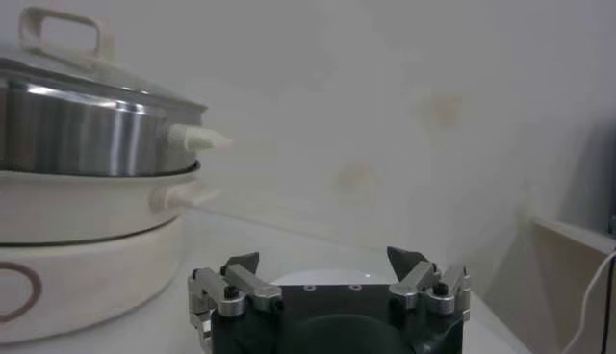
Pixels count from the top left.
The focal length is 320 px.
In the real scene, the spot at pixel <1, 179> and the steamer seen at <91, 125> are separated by 6.5 cm, point to point.
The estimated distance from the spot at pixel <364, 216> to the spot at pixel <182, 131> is 44.3 cm.
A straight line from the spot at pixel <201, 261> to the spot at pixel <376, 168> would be 37.0 cm long.
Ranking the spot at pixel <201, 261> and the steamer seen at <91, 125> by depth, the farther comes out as the spot at pixel <201, 261>.
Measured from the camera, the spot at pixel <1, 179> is 21.5 cm away.
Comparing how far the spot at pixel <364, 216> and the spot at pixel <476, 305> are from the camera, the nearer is the spot at pixel <476, 305>.
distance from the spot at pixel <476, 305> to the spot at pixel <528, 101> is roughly 40.5 cm
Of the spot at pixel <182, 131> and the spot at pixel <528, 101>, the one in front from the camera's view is the spot at pixel <182, 131>.
